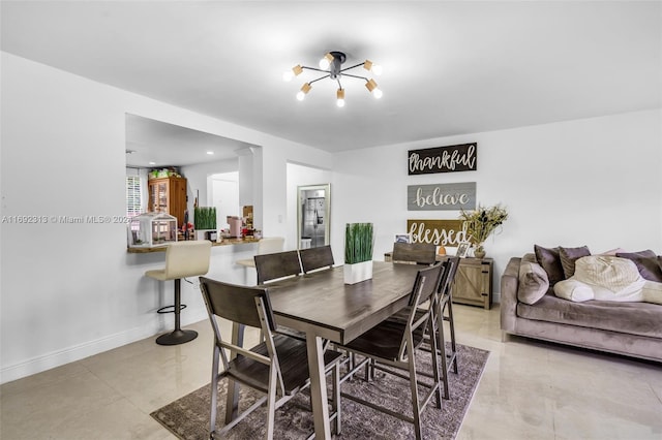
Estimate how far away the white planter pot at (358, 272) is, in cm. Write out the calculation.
Edge pixels: (343, 272), (372, 272)
Actual span: about 19.7 cm
Span in pixels = 372 - 343 = 29 px
Focal length: about 310 px
Depth = focal length * actual span / span in pixels = 310 * 19.7 / 29 = 210.6 cm
